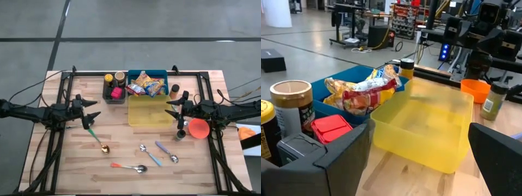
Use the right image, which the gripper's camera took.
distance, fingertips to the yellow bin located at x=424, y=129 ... 13 inches.
